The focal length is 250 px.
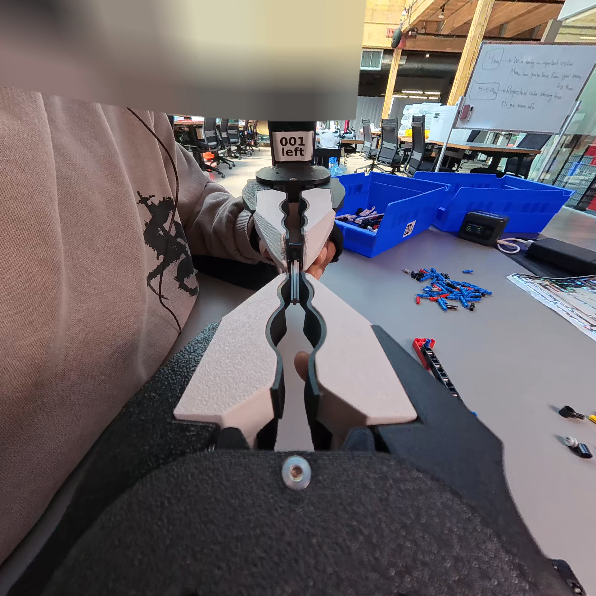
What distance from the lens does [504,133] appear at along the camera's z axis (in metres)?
3.989

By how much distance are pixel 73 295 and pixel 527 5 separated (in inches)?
317.72

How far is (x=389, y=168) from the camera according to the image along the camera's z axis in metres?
4.696

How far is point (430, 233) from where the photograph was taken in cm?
59.2

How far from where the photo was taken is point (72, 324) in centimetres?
17.0

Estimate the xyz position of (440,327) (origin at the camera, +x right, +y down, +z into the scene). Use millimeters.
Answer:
(178, 37, 313)

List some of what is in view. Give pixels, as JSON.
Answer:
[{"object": "blue bin", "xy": [380, 213]}]

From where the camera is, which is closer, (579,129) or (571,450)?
(571,450)

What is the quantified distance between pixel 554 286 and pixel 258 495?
559 mm

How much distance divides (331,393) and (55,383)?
188 mm

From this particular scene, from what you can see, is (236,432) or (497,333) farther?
(497,333)

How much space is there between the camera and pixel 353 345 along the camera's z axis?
85mm

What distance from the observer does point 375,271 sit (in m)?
0.426

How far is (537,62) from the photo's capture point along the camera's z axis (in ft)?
6.846

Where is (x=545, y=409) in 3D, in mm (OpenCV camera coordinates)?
(223, 100, 225)

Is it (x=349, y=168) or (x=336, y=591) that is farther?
(x=349, y=168)

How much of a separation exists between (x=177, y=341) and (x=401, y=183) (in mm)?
633

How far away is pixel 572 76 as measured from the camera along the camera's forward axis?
2085 millimetres
